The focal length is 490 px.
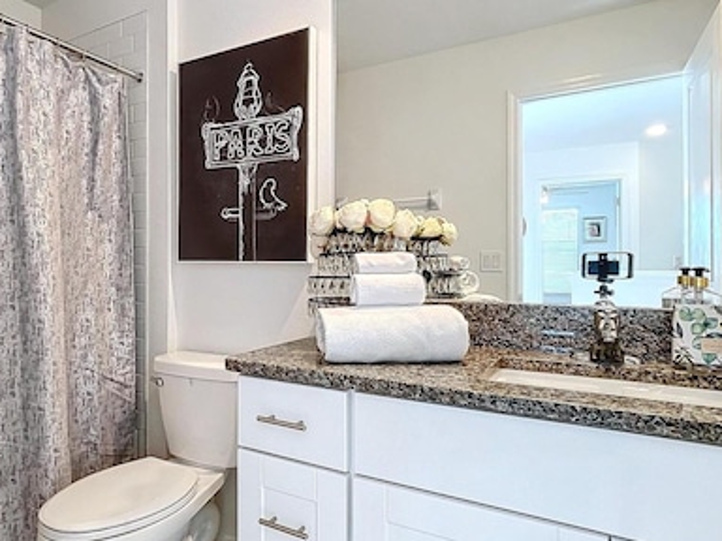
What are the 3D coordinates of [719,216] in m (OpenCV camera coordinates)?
(0.79, -0.13, 1.24)

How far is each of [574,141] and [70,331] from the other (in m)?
1.66

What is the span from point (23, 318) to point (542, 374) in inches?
58.9

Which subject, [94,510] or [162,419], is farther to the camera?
[162,419]

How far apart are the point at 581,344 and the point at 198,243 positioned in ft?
4.08

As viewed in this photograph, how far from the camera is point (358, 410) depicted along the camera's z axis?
3.36 ft

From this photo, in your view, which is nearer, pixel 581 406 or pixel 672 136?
pixel 581 406

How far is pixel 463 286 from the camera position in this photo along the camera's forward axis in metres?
1.42

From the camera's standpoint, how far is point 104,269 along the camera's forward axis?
5.56 ft

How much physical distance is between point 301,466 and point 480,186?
877 mm

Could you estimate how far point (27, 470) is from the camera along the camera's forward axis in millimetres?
1421

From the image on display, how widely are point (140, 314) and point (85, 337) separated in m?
0.27

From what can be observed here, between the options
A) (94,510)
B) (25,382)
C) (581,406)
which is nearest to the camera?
(581,406)

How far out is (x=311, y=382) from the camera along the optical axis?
105 cm

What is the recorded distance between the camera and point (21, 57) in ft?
4.46

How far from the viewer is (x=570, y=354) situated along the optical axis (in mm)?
1297

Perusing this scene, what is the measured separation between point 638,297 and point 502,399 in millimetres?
587

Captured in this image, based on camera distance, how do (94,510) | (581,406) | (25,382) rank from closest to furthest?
(581,406) < (94,510) < (25,382)

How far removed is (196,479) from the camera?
1.40 meters

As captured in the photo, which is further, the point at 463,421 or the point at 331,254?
the point at 331,254

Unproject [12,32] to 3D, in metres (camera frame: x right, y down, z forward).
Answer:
(-1.10, -0.75, 1.36)

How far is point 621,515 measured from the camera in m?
0.85

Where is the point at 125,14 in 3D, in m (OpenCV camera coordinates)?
(-0.99, -1.07, 1.86)
